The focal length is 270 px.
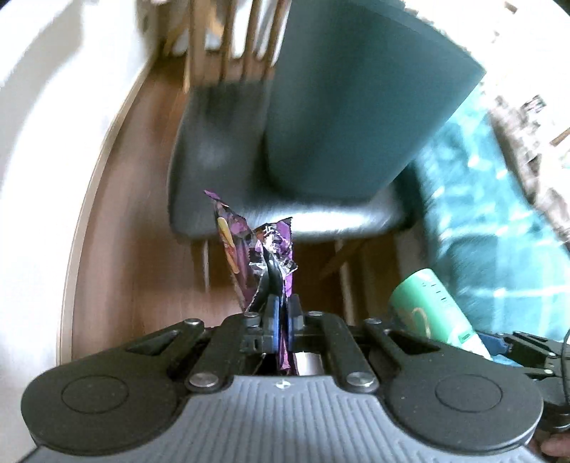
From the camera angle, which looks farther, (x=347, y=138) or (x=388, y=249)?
(x=388, y=249)

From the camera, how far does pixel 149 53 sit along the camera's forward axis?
101.6 centimetres

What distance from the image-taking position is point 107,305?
656 millimetres

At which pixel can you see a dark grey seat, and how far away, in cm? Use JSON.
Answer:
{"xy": [220, 149], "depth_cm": 41.9}

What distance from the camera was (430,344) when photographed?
7.0cm

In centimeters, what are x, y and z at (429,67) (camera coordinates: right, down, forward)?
(13.8, -15.9, 18.4)

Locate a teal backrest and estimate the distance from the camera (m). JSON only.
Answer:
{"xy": [356, 107], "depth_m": 0.243}

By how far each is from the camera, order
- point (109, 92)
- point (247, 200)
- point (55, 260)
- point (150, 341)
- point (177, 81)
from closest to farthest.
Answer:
point (150, 341) < point (247, 200) < point (55, 260) < point (109, 92) < point (177, 81)

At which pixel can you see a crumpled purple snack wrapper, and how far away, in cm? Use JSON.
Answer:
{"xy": [249, 249], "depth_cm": 15.1}

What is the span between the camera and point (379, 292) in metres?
0.70

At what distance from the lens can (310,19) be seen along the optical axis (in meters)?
0.18

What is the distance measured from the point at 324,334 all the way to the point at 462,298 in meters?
0.39

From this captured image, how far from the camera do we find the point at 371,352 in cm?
7.8

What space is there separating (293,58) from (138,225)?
2.427 feet

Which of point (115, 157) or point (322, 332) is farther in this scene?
point (115, 157)

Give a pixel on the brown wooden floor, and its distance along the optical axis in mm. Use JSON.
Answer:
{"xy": [142, 267], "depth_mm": 732}

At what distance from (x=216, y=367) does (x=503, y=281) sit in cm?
45.1

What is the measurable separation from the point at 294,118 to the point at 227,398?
0.976ft

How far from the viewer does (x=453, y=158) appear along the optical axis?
1.365 feet

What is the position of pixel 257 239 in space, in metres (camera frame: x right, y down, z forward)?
(-0.014, 0.002, 0.149)

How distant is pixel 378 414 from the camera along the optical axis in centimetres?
4.5
